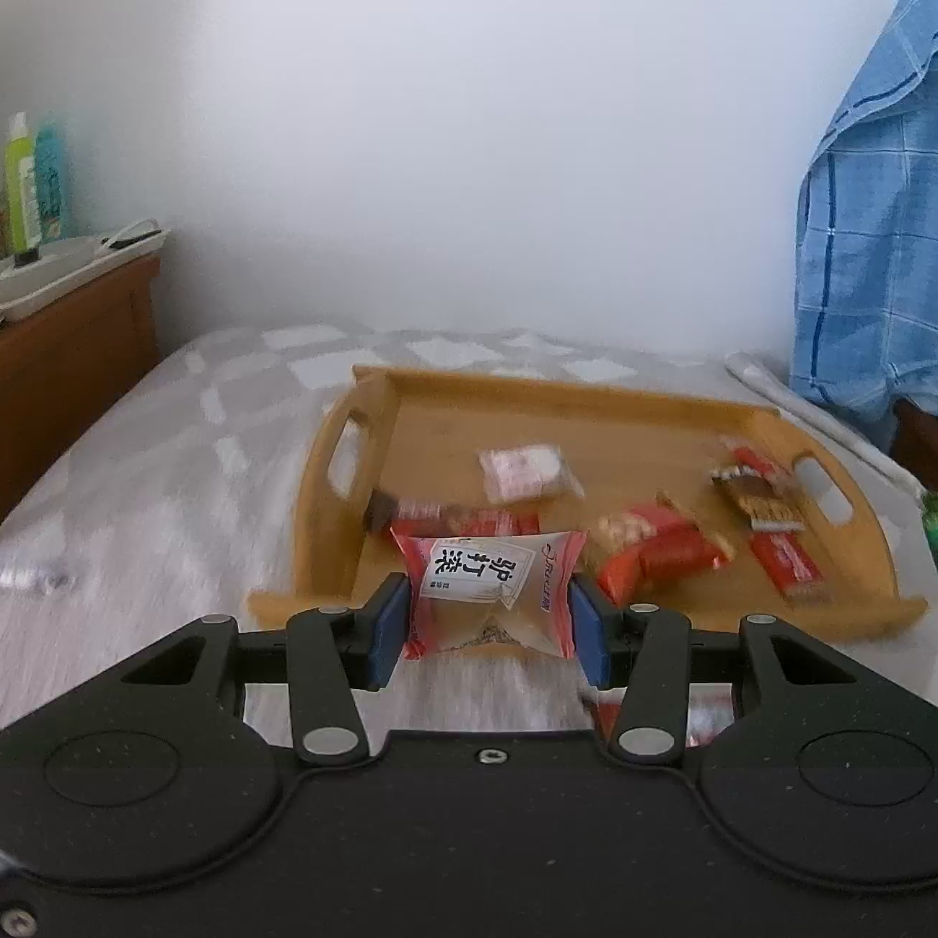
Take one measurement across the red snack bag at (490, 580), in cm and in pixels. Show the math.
True span ≈ 2.8 cm
Edges: (490, 538), (490, 642)
Span in the image = 642 − 538 = 104 px
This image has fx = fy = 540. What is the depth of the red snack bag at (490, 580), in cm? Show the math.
Depth = focal length × true span / span in the image = 540 × 2.8 / 104 = 14.5 cm
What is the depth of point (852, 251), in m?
0.51
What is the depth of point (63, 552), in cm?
26.5
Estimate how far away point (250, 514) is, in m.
0.31
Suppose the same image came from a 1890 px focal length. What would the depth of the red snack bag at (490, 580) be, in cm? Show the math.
Depth = focal length × true span / span in the image = 1890 × 2.8 / 104 = 50.9 cm
